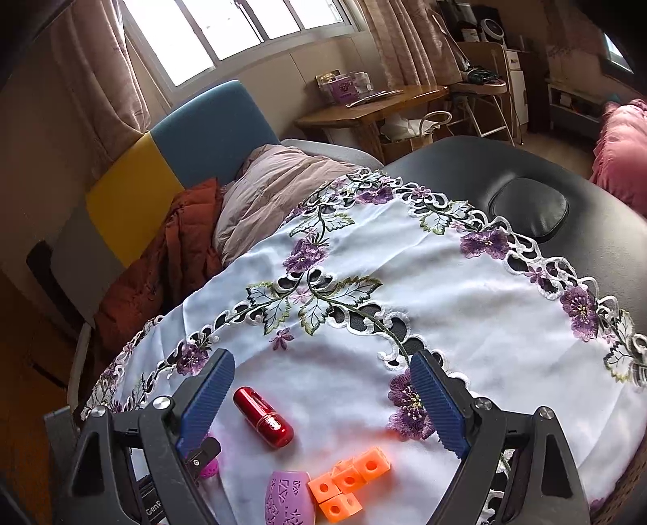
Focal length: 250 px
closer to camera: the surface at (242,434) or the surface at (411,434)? surface at (411,434)
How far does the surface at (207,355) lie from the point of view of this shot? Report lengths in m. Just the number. 0.291
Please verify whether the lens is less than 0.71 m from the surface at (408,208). yes
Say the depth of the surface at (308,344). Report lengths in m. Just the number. 0.245
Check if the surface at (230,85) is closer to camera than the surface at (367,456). no
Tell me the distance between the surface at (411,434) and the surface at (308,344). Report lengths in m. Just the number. 0.133
